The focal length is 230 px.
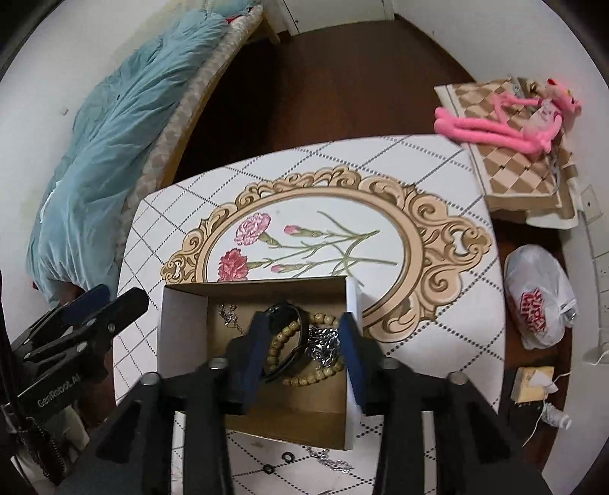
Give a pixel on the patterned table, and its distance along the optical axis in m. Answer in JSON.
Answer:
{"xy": [438, 343], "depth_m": 0.174}

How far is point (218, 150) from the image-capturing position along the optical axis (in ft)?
3.40

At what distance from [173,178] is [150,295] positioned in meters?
0.41

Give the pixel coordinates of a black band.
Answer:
[289, 310]

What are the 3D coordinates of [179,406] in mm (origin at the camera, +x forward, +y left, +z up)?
(65, 45, -54)

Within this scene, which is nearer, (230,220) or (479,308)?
(479,308)

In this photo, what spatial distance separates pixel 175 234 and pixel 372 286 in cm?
28.5

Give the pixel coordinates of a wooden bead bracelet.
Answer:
(284,339)

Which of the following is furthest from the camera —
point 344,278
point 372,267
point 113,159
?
point 113,159

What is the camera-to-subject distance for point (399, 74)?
0.85 m

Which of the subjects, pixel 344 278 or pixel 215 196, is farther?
pixel 215 196

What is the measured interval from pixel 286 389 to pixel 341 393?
54mm

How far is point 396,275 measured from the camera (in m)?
0.20

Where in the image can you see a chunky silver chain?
(324, 345)

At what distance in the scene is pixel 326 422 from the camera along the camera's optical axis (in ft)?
0.54

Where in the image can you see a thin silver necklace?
[228,318]

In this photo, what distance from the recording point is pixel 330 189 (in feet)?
0.82

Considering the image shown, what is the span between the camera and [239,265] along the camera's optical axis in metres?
0.26

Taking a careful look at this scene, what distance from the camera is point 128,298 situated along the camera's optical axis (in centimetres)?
11.9

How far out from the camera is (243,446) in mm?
197

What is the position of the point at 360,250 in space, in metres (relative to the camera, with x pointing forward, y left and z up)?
(0.222, -0.055, 0.008)

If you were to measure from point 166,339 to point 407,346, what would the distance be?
8.84 inches

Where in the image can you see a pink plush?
(506, 126)
